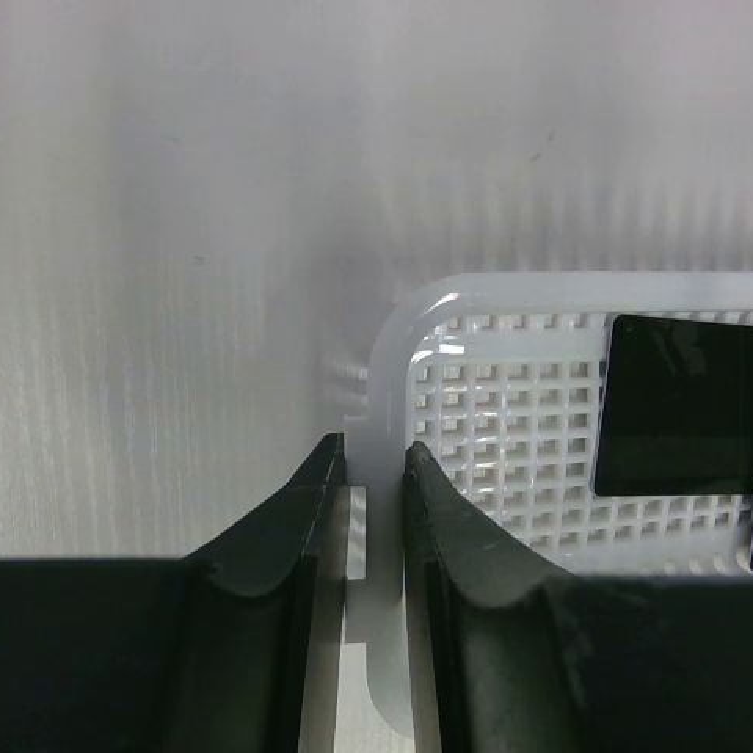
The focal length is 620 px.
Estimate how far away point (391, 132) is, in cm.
15.3
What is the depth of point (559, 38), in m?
0.160
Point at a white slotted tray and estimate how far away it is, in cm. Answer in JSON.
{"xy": [483, 369], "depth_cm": 16.8}
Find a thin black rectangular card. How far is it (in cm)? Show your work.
Pixel: (691, 385)
Edges: (679, 495), (697, 321)
Apparent size = √((697 - 679)² + (495 - 321)²) = 175 px
True size ≈ 5.4 cm
Distance from the camera = focal length · true size / apparent size = 620 · 5.4 / 175 = 19.1 cm
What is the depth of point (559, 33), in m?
0.160
